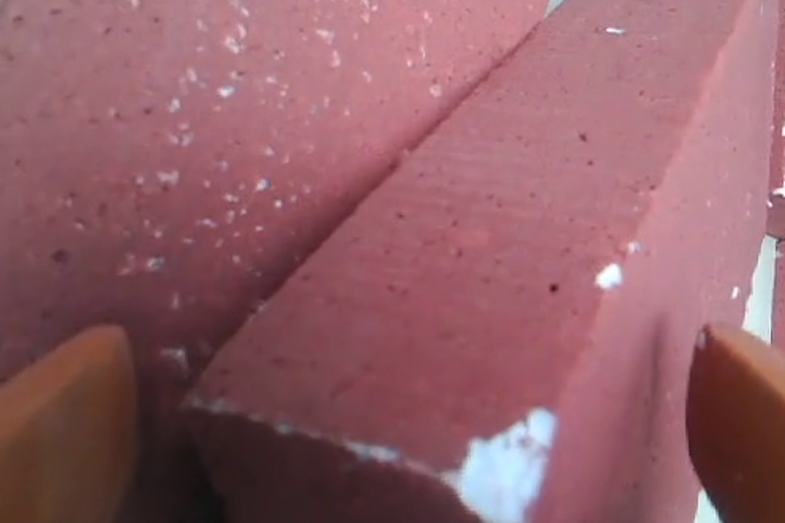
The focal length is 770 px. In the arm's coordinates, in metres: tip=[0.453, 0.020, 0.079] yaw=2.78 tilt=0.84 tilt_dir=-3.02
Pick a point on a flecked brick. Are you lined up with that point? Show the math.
Flecked brick: at (240, 19)
Going straight down, the gripper lands at: (415, 385)
Offset right in the image ≈ -0.003 m
Offset up in the image ≈ 0.062 m
Image right, in the arm's axes = (cos(yaw), sin(yaw)) = (cos(2.78), sin(2.78)) = (-0.935, 0.354)
Image up, in the arm's axes = (-sin(yaw), cos(yaw)) = (-0.354, -0.935)
Move = offset right × image right + offset up × image up = -0.003 × (-0.935, 0.354) + 0.062 × (-0.354, -0.935) = (-0.019, -0.059) m
Target = tip + move = (0.453, 0.020) + (-0.019, -0.059) = (0.434, -0.039) m
Distance to move = √((-0.019)² + (-0.059)²) = 0.062 m
Lined up (within 0.02 m)? 0.062 ≥ 0.02, so no
